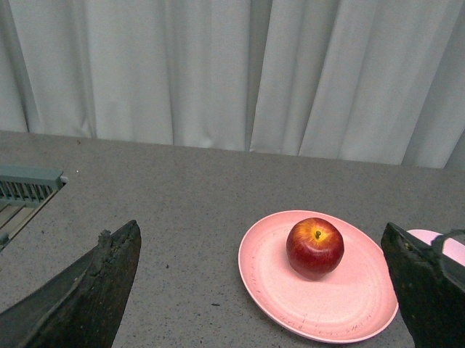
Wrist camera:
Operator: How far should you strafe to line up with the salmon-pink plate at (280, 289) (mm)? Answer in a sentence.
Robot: The lateral shift required before the jaws line up with the salmon-pink plate at (280, 289) is 58 mm right.
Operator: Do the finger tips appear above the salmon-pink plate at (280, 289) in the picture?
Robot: Yes.
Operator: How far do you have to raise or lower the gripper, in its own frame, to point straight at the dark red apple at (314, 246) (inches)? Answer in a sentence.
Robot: In gripper coordinates, the vertical correction needed to align with the dark red apple at (314, 246) is 8 in down.
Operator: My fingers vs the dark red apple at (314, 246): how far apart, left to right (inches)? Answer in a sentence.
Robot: Measured left/right from the fingertips, the dark red apple at (314, 246) sits 4 in right.
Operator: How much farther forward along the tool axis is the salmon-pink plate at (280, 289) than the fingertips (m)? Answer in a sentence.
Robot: Along the tool axis, the salmon-pink plate at (280, 289) sits beyond the tool tip by 0.19 m.
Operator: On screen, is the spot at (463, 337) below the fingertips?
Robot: Yes.
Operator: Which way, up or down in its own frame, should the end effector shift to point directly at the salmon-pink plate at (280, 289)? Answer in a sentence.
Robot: For pointing at the salmon-pink plate at (280, 289), the required vertical shift in gripper coordinates is down.
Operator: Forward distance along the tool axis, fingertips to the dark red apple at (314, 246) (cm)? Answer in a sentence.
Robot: The axial distance from the jaws to the dark red apple at (314, 246) is 21 cm.
